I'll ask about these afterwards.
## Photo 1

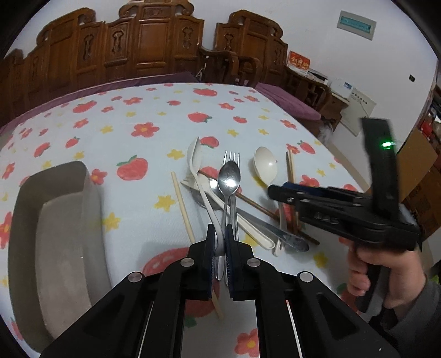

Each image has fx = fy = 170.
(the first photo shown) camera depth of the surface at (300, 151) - 35.6 cm
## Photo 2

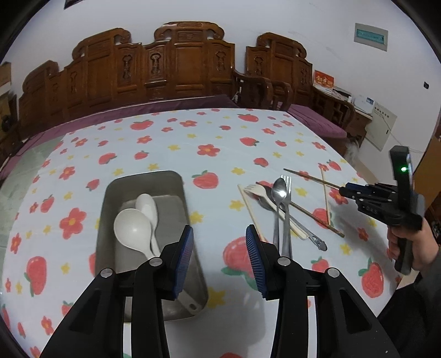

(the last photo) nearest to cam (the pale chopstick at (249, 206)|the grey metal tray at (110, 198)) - The grey metal tray
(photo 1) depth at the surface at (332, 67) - 116.3 cm
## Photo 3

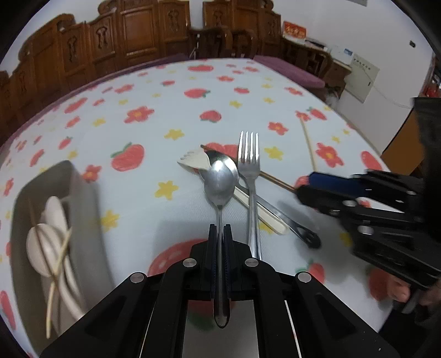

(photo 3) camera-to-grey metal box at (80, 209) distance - 11.1 cm
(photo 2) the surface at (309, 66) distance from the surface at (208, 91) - 104.9 cm
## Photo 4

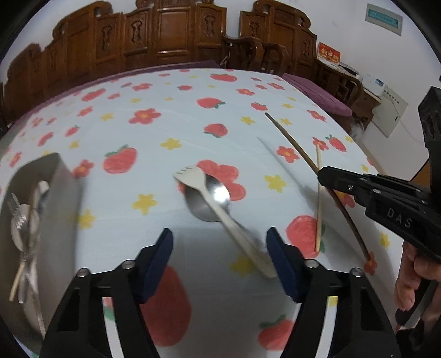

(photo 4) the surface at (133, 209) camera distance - 15.4 cm
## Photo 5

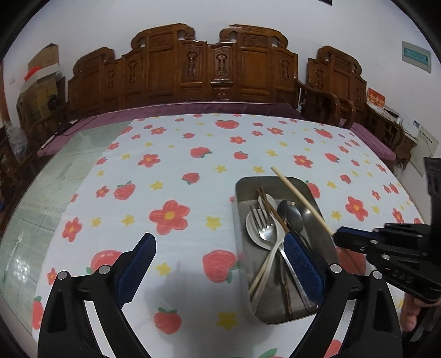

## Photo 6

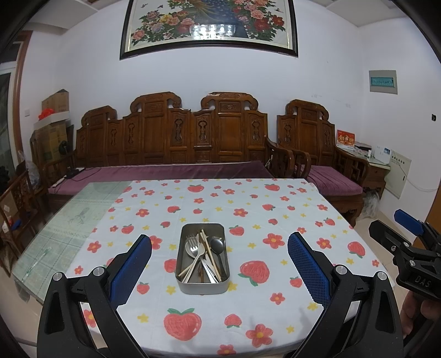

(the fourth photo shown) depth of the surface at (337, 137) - 29.7 cm
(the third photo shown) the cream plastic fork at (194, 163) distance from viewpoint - 17.8 cm
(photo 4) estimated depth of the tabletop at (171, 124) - 24.3 cm
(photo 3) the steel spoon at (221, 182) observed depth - 16.2 cm
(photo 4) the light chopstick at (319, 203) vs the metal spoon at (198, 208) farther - The light chopstick
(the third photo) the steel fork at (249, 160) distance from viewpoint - 19.3 cm
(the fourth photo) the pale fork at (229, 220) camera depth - 15.1 cm
